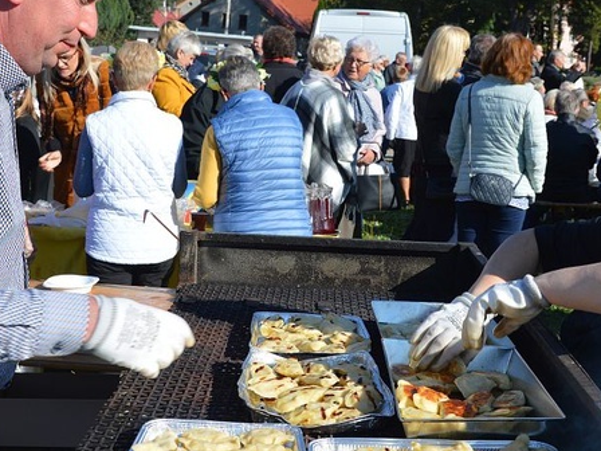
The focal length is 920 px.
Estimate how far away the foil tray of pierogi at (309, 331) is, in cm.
269.5
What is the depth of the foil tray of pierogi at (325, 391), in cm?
226.8
